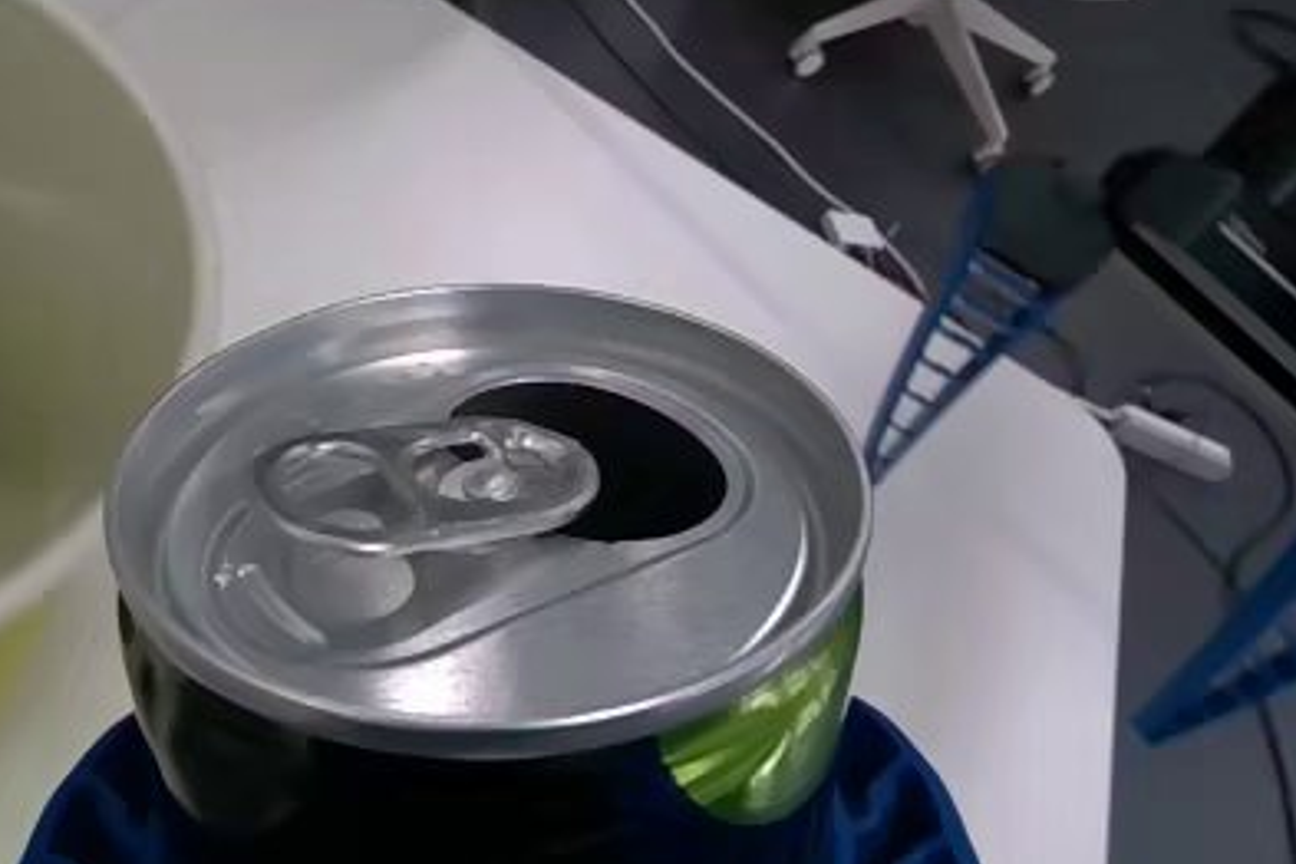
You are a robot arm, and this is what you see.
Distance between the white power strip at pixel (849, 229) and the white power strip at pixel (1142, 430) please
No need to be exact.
Approximately 56 cm
